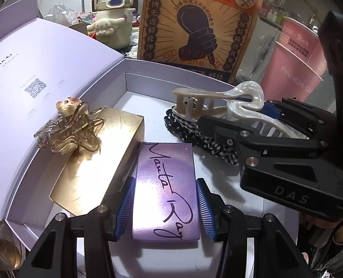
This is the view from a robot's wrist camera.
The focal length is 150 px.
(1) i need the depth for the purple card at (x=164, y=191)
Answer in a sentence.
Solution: Along the camera's viewing axis, the purple card at (x=164, y=191) is 4.2 inches out.
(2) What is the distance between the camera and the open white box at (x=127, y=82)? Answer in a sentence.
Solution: The camera depth at the open white box at (x=127, y=82) is 7.5 inches.
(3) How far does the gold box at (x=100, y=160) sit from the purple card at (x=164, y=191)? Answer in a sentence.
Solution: Between the purple card at (x=164, y=191) and the gold box at (x=100, y=160), the distance is 2.1 inches.
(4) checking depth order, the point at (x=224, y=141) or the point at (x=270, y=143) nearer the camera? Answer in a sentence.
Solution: Depth-wise, of the point at (x=224, y=141) and the point at (x=270, y=143), the nearer is the point at (x=270, y=143).
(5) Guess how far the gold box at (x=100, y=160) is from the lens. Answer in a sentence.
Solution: The depth of the gold box at (x=100, y=160) is 3.9 inches.
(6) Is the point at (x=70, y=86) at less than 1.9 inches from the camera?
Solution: no
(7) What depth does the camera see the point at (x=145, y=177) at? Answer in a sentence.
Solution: Looking through the camera, the point at (x=145, y=177) is about 4.5 inches away.
